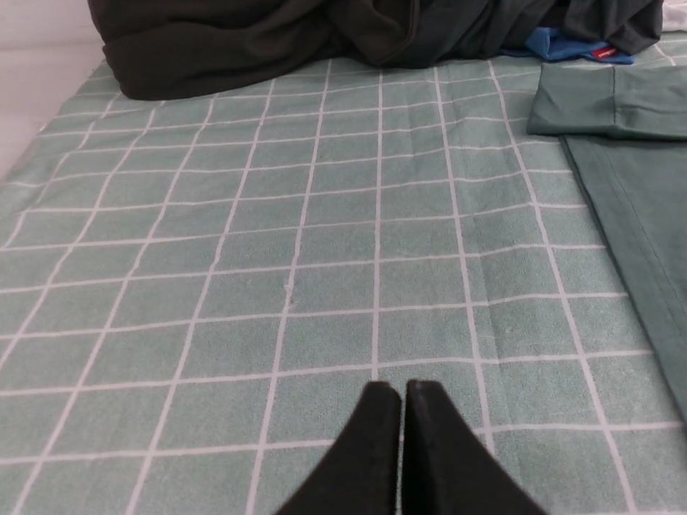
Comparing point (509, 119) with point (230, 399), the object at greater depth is point (509, 119).
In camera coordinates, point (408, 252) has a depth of 36.6 cm.
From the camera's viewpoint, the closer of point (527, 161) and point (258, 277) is point (258, 277).
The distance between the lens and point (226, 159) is 48.6 cm.
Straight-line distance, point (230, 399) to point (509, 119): 30.0 cm.
